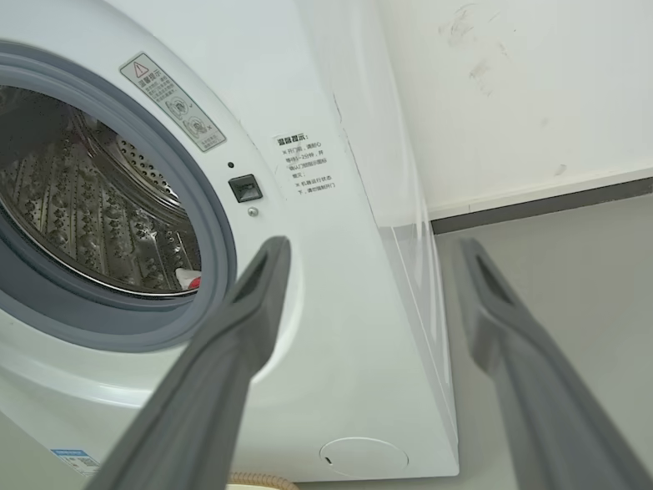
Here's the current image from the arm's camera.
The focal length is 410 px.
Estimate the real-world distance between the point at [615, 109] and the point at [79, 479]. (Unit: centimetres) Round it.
123 cm
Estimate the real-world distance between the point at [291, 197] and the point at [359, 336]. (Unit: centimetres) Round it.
16 cm
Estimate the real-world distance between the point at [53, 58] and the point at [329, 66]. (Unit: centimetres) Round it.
21 cm
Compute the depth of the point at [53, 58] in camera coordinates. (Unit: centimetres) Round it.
31 cm
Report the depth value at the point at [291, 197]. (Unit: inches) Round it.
13 in
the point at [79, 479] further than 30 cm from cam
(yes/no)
yes
